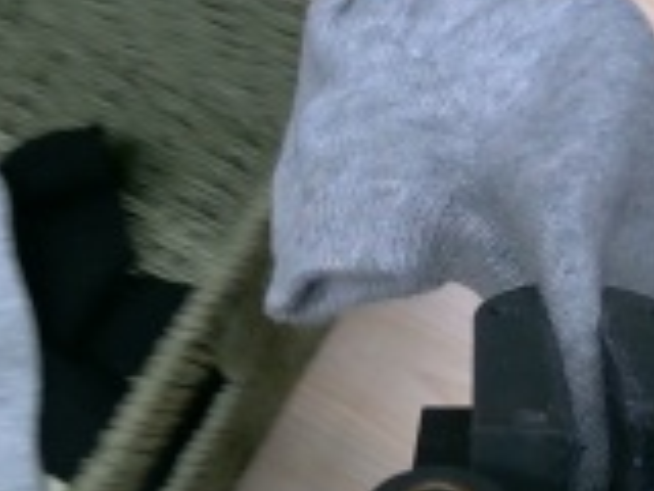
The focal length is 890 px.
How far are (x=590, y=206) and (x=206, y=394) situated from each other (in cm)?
18.3

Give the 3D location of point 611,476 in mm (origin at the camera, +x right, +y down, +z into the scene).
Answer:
(29, 24, 87)

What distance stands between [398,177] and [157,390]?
88mm

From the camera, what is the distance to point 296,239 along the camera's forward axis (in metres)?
0.143

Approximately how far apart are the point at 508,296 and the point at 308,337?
0.184m

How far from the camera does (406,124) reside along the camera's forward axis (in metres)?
0.129

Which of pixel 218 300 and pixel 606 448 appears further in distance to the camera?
pixel 218 300

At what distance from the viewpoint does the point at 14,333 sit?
0.287 metres

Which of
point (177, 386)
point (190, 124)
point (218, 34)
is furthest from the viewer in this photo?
point (190, 124)

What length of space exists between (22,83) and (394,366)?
6.70 inches

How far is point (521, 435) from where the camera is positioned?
7.6 centimetres

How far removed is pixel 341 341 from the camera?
0.312m

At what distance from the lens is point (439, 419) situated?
0.315 feet

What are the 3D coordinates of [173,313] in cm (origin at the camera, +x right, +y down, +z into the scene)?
(-4.9, 2.3, 30.6)

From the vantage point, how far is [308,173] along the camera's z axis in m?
0.139

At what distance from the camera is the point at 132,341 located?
0.991 ft

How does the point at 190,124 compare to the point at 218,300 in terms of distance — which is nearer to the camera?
the point at 218,300

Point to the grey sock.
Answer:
(492, 141)
